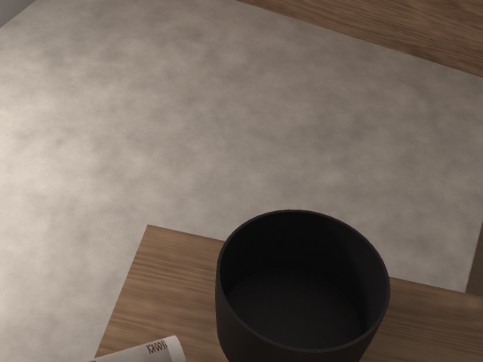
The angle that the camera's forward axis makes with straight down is 44°.
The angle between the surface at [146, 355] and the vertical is 83°.
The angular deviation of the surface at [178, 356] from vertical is 75°.
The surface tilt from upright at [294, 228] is 2°.
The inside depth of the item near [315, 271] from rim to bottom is 0.11 m.
